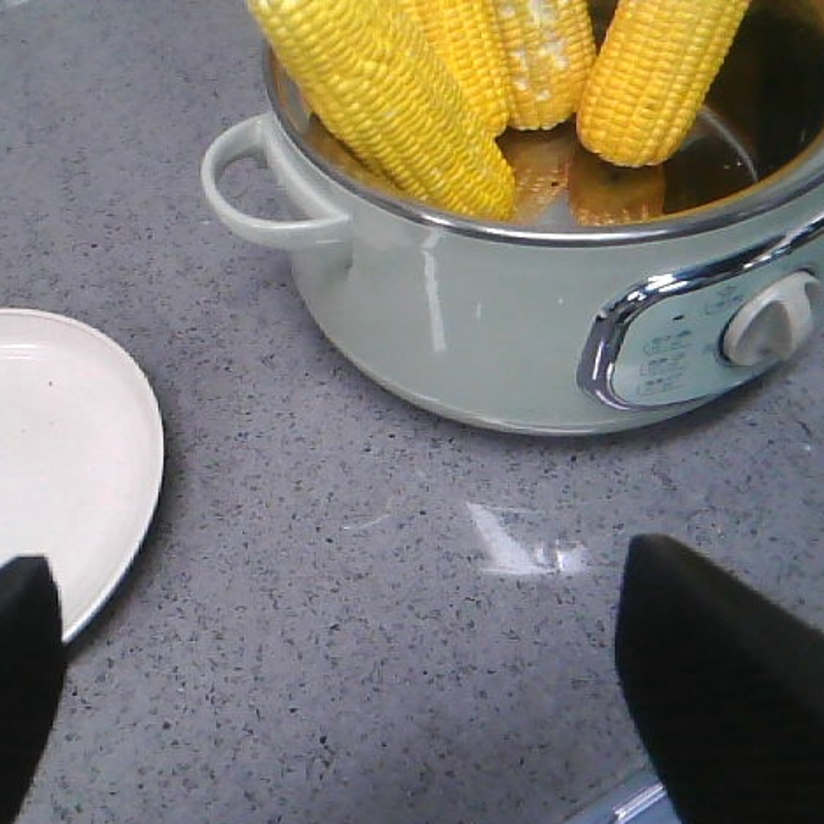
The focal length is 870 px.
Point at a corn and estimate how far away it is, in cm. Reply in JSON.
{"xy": [664, 48], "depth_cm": 35.3}
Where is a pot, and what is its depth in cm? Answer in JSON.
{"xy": [547, 324], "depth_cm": 30.1}
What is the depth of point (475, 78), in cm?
37.0
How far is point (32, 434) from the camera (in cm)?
41.0
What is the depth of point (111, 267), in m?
0.48
